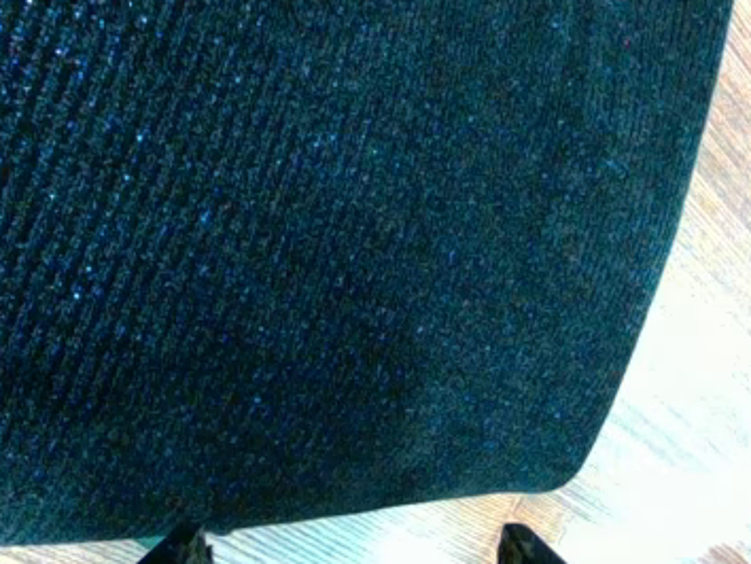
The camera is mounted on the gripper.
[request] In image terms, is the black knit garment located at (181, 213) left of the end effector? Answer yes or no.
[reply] Yes
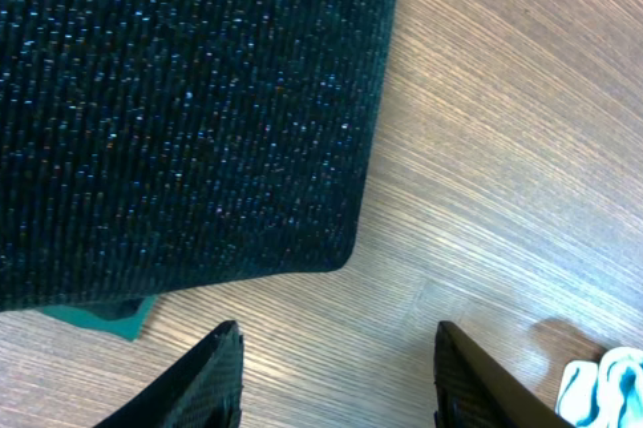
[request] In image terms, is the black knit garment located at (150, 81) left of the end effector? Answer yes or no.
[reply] Yes
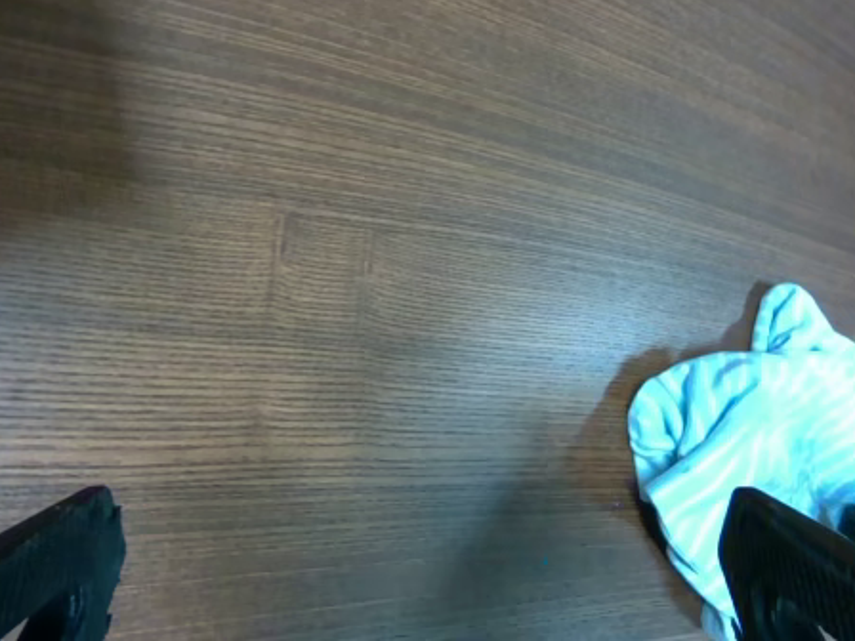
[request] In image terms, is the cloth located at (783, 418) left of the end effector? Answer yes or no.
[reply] No
